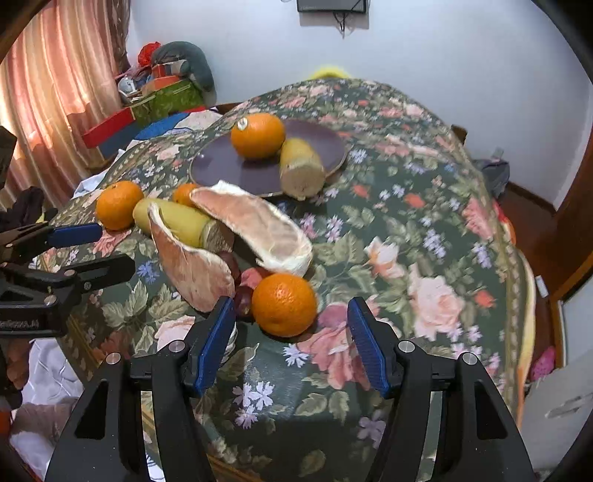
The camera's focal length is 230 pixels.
1. What's the actual width across the small orange at pixel [282, 301]? Measure in centimeters.
3.5 cm
2. What's the camera's distance to the small orange at pixel [282, 301]? Measure in centimeters.
11.2 cm
3. Where along the depth axis is the dark purple plate, counting from the camera? Measure in centimeters.
26.9 cm
4. Find the depth of the dark floral cloth. Measure in centimeters.
18.2 cm
